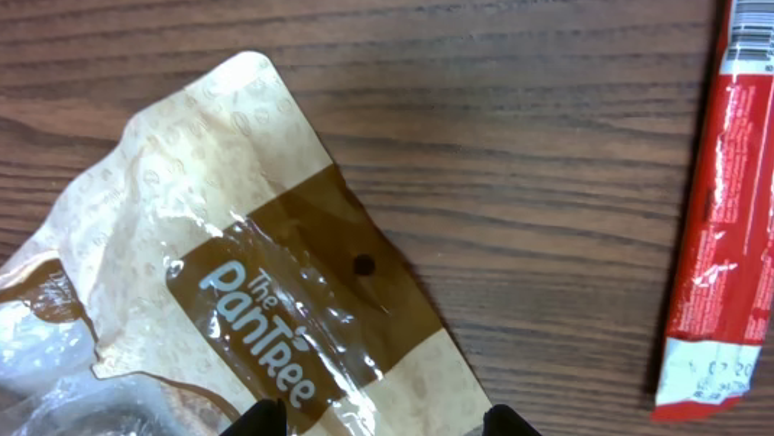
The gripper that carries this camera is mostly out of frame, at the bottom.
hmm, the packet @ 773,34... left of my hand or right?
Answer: Going by the photo, right.
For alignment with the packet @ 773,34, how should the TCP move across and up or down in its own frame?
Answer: Go 4.2 inches right and 2.9 inches up.
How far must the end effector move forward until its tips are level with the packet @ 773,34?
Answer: Around 2.8 inches to go.
